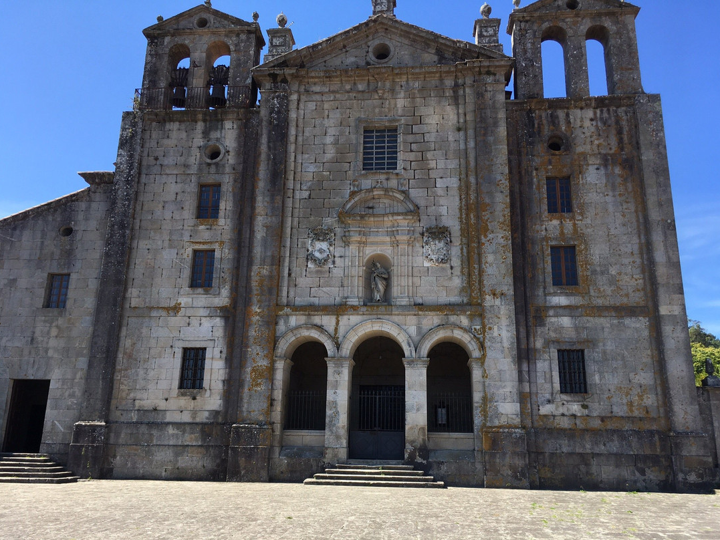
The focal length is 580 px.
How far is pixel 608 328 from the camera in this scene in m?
19.6

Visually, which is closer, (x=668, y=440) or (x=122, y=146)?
(x=668, y=440)

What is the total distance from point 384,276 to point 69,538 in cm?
1341

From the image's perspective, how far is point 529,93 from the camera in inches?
874

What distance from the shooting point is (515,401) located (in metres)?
18.7

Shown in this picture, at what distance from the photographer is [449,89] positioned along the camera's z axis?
22080 millimetres

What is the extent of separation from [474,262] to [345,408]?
670 cm

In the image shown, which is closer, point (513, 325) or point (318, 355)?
point (513, 325)

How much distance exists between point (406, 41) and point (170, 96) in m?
9.89

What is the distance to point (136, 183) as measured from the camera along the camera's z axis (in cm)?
2249

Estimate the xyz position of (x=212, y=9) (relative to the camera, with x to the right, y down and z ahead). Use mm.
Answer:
(-6207, -10939, 24246)

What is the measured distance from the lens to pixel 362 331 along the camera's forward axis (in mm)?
19906

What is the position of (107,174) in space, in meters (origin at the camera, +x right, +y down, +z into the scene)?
(-10.07, -3.80, 22.99)

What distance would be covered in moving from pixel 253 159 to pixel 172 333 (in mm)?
7238

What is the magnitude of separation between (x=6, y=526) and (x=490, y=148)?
17.9 m

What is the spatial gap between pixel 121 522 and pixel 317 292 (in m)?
11.1

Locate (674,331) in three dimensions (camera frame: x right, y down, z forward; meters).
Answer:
(10.42, 2.03, 19.12)

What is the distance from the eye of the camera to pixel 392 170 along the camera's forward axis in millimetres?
21782

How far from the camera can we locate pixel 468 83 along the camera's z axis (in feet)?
71.8

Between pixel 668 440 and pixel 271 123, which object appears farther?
pixel 271 123

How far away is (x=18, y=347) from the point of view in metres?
21.5
